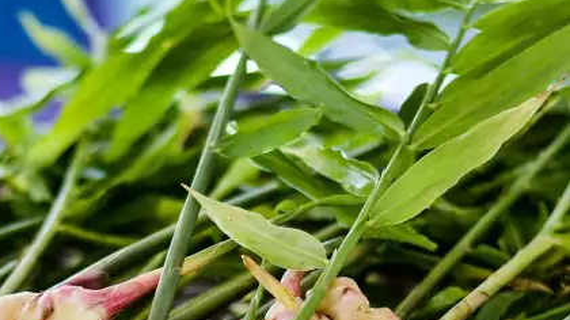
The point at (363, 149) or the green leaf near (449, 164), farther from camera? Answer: the point at (363, 149)
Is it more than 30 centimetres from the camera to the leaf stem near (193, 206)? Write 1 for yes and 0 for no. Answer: 1
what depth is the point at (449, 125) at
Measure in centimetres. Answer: 73 centimetres
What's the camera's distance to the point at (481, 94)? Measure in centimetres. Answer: 72 centimetres
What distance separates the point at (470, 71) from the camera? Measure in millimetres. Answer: 768 millimetres
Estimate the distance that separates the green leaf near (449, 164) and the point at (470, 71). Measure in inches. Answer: 4 inches
